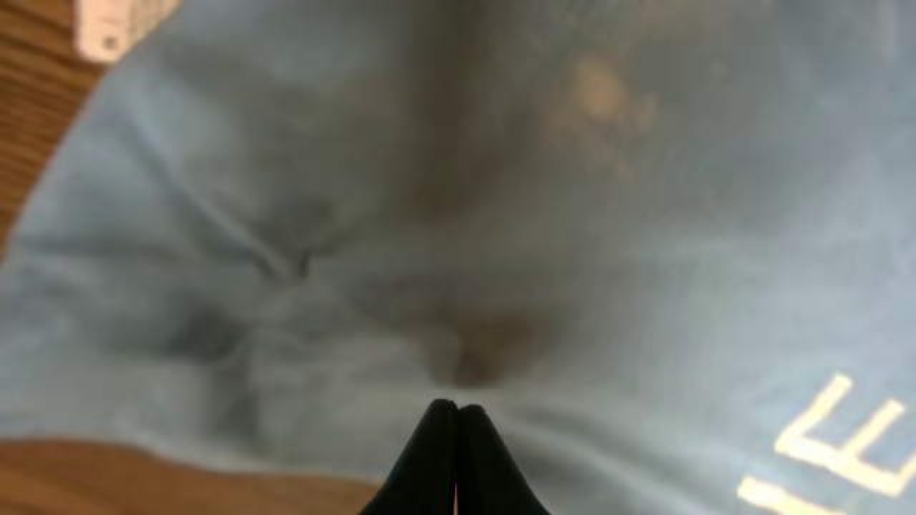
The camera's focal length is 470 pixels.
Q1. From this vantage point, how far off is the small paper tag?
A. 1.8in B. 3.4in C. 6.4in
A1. B

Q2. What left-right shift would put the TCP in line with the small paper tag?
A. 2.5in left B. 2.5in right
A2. A

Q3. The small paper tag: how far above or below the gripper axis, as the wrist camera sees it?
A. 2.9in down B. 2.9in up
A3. B

